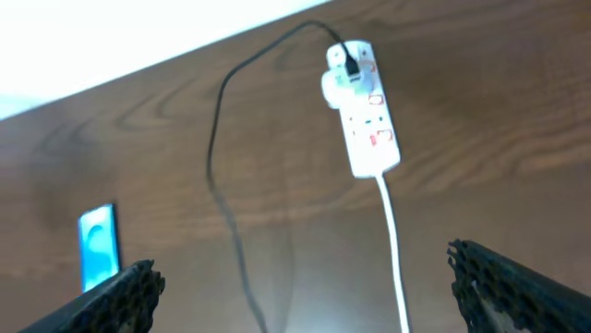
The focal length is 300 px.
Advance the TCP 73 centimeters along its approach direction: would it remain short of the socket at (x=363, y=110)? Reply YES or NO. NO
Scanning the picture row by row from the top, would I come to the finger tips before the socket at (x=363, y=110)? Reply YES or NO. NO
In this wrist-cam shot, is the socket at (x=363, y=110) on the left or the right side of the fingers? right
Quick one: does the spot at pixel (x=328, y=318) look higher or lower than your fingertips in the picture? lower
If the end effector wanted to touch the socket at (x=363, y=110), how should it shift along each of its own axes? 9.7 centimeters right, 3.4 centimeters down and 34.3 centimeters forward
